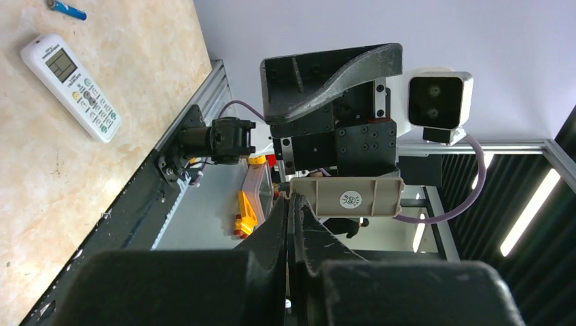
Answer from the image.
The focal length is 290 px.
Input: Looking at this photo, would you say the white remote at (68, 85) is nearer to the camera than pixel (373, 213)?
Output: No.
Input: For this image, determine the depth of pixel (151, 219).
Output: 19.6 in.
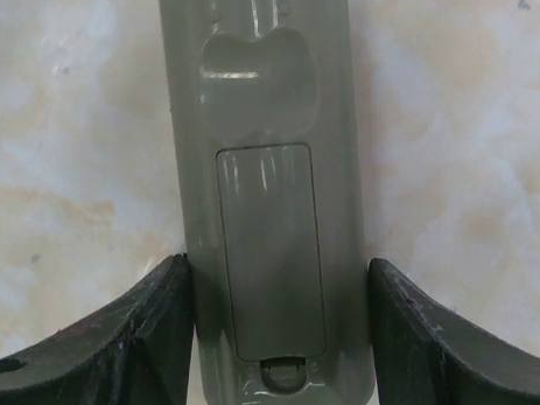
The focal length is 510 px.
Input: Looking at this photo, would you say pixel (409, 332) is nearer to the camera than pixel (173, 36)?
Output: Yes.
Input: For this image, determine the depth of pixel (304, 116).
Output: 5.0 in.
